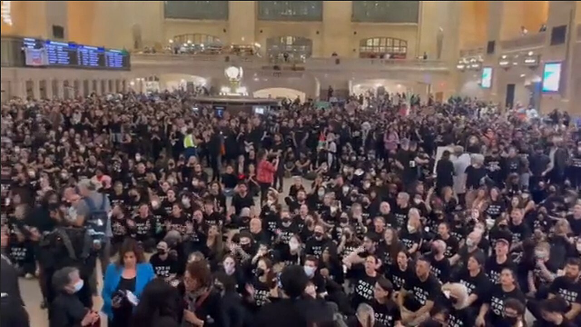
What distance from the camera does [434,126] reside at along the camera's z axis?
38.2 feet

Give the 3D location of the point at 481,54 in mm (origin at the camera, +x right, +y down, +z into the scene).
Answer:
(7056, -4026, 21094)

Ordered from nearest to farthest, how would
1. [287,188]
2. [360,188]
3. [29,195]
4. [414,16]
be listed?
[29,195] → [360,188] → [287,188] → [414,16]

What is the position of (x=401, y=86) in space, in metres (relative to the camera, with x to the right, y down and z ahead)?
(1.88, -1.31, 9.65)

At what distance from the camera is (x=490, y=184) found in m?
8.41

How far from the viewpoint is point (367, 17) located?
20.3 metres

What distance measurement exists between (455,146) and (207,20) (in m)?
6.39

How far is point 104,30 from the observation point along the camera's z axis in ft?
35.9

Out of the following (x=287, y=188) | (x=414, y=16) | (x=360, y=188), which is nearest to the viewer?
(x=360, y=188)

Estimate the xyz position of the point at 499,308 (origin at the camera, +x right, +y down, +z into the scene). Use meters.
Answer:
(1.72, 1.18, 4.68)

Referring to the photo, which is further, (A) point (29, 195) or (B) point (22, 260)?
(A) point (29, 195)

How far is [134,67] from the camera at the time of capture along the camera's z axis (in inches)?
358

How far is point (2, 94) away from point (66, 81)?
217cm

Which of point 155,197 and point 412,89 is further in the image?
point 412,89

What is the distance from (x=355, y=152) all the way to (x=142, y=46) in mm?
4887

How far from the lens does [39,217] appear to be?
254 inches

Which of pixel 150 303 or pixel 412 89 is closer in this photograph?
pixel 150 303

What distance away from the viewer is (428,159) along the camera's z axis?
36.0ft

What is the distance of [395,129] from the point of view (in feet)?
37.5

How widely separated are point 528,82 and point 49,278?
1249 centimetres

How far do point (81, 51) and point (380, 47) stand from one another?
220 inches

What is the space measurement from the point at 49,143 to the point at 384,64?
6147mm

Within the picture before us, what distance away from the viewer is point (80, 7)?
48.4 ft
